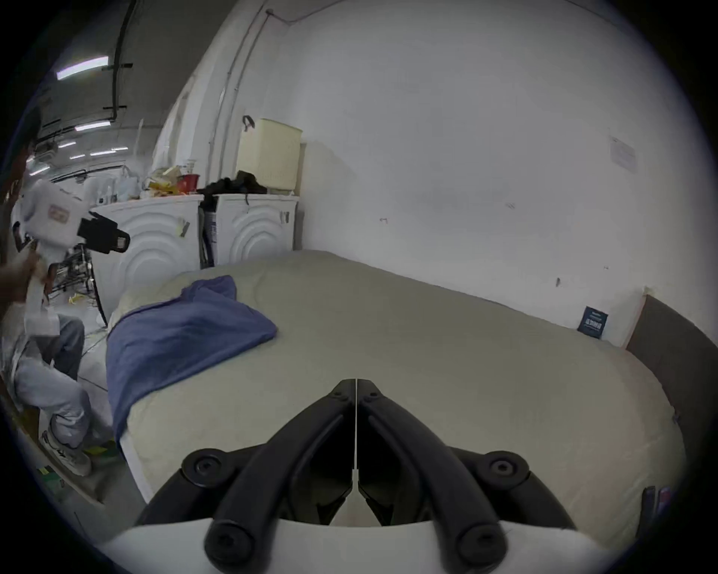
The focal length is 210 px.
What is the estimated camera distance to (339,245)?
52.86 inches

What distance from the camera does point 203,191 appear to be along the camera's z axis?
868 mm

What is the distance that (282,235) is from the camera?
4.193ft

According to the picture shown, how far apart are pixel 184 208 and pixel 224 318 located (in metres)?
0.689

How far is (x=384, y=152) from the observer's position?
40.70 inches

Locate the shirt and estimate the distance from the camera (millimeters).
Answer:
(183,338), 343 millimeters

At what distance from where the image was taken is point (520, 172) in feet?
2.300

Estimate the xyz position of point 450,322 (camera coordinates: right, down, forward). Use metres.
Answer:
(0.286, 0.110, 0.621)

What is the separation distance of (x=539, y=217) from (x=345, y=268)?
3.220 ft

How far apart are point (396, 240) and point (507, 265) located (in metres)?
0.592

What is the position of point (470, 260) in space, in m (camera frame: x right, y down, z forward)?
(0.541, -0.133, 0.940)

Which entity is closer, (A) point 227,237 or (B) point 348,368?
(B) point 348,368

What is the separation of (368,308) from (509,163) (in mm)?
933

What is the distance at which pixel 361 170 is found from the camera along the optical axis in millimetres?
1136

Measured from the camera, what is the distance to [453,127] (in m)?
0.801

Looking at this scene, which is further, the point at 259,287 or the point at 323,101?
the point at 323,101

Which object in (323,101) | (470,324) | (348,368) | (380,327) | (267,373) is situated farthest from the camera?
(323,101)

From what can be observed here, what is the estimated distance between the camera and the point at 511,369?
404 mm
